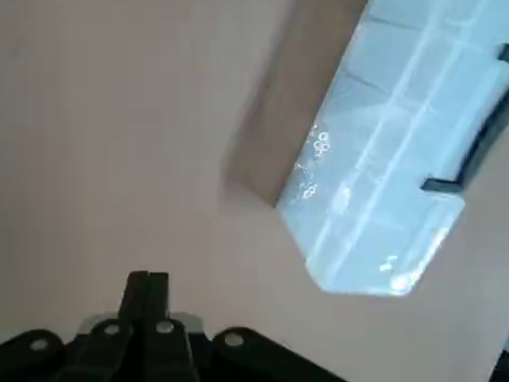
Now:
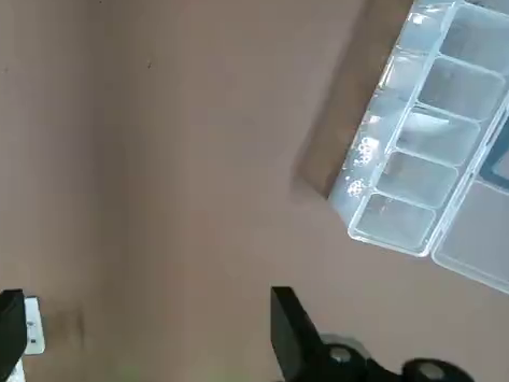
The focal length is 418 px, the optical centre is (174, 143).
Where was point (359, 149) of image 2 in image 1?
[315, 146]
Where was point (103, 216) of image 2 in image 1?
out of view
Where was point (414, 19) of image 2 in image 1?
out of view
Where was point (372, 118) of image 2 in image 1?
[333, 110]
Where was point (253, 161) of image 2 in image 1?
[180, 170]
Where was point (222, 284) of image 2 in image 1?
hidden
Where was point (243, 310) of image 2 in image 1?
hidden
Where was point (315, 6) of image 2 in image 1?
out of view
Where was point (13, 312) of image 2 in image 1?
on the gripper
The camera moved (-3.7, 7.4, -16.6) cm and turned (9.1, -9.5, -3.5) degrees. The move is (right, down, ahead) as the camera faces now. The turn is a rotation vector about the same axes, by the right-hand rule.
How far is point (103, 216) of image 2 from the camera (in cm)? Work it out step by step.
Same point in image 1: out of view, so can't triangulate
Depth by eye ≈ 61.7 cm
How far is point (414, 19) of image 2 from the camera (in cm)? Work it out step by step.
Same point in image 1: out of view, so can't triangulate
Depth by eye ≈ 51.6 cm
